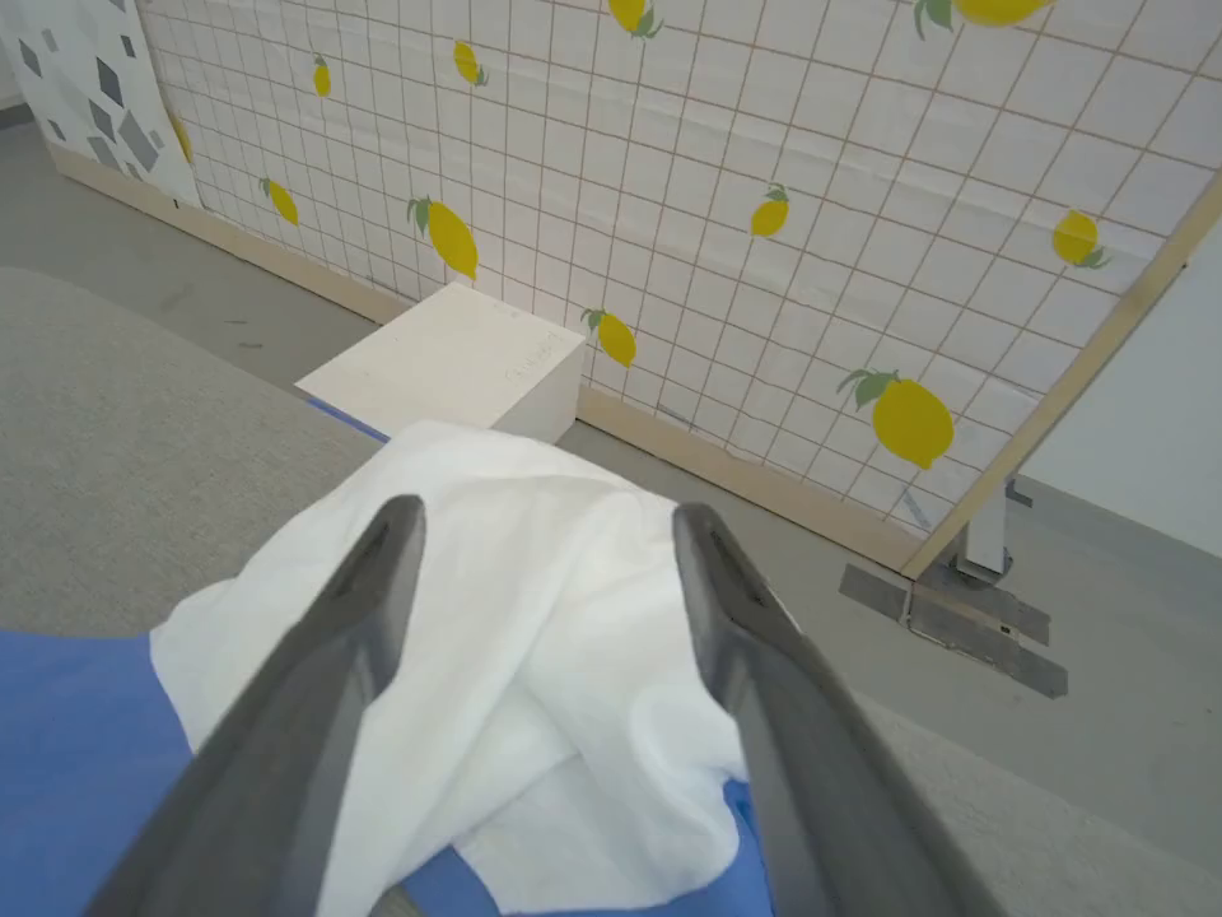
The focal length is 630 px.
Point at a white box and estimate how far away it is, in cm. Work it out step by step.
Pixel: (453, 362)
Edge pixels: (340, 353), (581, 366)
Size in pixels = √((581 − 340)² + (366 − 353)²) = 241 px
True size ≈ 29.8 cm
Depth = focal length × true size ÷ size in pixels = 630 × 29.8 ÷ 241 = 77.9 cm
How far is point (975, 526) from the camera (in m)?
0.711
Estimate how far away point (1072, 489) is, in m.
0.737
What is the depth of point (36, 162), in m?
1.382
